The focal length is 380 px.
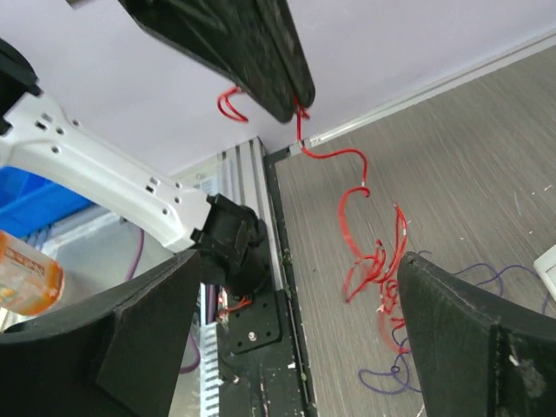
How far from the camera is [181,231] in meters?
0.396

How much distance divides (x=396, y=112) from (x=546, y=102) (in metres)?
0.214

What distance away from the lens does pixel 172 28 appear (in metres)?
0.150

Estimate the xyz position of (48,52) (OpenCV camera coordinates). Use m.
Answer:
(-0.343, -0.234, 0.587)

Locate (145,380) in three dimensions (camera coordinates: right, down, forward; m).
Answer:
(-0.035, 0.046, 0.100)

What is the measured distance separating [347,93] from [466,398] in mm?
663

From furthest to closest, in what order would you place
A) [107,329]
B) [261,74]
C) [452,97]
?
1. [452,97]
2. [261,74]
3. [107,329]

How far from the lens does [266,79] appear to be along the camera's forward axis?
0.133m

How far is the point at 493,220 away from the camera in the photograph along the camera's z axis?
0.432 metres

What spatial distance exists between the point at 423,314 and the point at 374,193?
0.435m

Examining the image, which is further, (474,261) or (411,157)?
(411,157)

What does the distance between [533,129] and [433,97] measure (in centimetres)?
16.7

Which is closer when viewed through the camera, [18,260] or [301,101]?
[301,101]

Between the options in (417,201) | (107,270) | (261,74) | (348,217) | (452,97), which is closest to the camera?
(261,74)

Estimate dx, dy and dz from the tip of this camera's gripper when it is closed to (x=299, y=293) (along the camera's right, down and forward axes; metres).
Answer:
(0.021, 0.091, 0.341)

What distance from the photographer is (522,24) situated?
628 mm

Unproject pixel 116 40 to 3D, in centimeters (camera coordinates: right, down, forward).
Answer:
(-24.1, -25.3, 58.2)

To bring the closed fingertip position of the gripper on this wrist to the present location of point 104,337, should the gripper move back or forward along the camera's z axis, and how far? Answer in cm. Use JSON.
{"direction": "back", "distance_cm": 6.8}

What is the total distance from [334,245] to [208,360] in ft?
0.731

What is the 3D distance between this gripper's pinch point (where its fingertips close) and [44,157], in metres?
0.294

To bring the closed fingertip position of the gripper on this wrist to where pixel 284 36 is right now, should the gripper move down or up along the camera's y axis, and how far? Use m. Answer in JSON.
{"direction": "up", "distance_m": 0.078}

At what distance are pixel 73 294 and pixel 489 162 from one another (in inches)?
27.95

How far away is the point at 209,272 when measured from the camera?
1.413 feet

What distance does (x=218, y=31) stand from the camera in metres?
0.134

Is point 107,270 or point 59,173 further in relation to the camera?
point 107,270

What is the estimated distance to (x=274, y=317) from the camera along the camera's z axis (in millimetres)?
470

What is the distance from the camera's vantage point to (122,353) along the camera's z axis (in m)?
0.088
